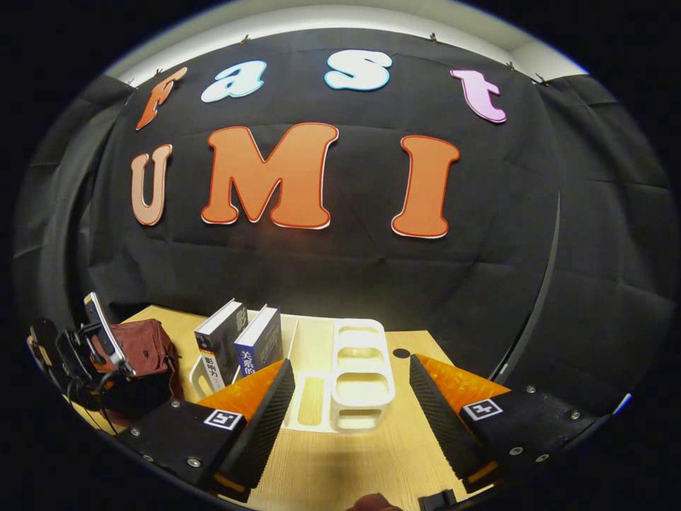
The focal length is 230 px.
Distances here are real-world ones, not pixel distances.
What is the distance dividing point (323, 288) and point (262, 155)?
0.43 metres

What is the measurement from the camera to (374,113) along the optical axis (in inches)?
18.60

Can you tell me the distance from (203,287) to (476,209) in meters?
0.85

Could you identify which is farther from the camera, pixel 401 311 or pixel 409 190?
pixel 401 311

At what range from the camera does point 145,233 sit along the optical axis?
22.60 inches

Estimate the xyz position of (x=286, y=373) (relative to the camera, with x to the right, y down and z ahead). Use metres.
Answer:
(-0.034, 0.084, 0.124)

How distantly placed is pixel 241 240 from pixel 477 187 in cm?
66.0

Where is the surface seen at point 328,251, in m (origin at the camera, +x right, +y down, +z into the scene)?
(-0.031, -0.011, 0.580)

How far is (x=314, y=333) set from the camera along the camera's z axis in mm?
481

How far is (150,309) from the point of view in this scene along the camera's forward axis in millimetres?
670

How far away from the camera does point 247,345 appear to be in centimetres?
27.1

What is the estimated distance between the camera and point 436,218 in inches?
21.45

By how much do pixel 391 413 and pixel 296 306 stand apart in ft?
1.42

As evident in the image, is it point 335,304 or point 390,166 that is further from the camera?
point 335,304

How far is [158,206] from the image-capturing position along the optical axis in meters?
0.53

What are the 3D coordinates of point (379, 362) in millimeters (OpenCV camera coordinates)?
(69, 210, 357)

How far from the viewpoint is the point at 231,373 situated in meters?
0.34

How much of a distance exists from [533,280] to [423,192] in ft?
1.89

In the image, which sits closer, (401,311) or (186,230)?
(186,230)

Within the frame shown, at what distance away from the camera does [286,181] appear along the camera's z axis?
0.51 metres

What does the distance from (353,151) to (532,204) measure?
1.964ft
